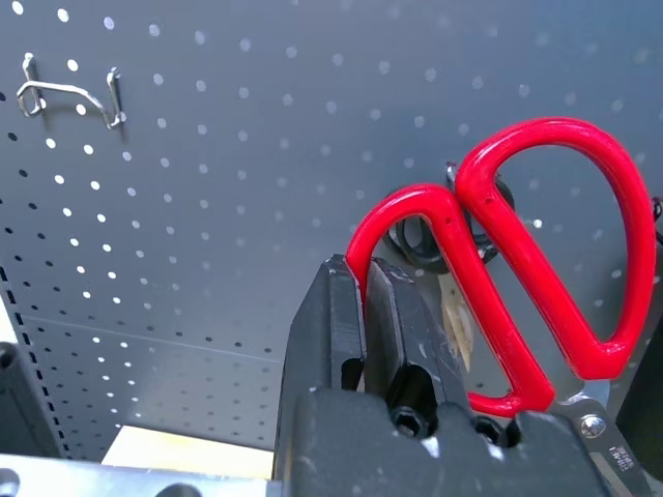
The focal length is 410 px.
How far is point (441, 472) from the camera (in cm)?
5.2
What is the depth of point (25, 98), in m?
0.236
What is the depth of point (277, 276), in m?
0.285
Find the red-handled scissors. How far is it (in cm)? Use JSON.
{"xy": [595, 359], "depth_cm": 10.7}
